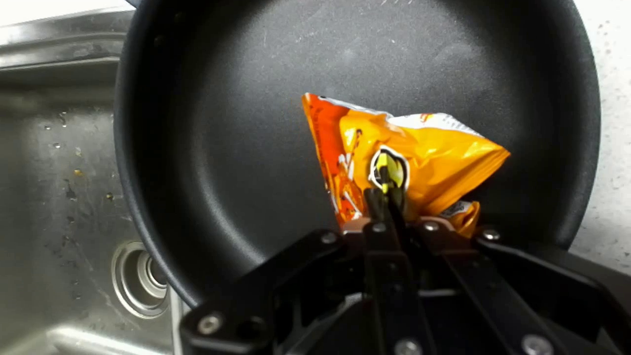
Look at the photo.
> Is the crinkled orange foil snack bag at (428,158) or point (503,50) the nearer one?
It looks like the crinkled orange foil snack bag at (428,158) is nearer.
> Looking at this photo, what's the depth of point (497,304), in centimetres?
Looks like 8.4 cm.
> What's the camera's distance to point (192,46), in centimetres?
Its depth is about 25.7 cm.
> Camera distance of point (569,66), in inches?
Estimated at 6.2 in.
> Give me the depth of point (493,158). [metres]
I'd estimate 0.152 m.
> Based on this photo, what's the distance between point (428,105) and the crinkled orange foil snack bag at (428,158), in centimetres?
Estimated: 8.7 cm.
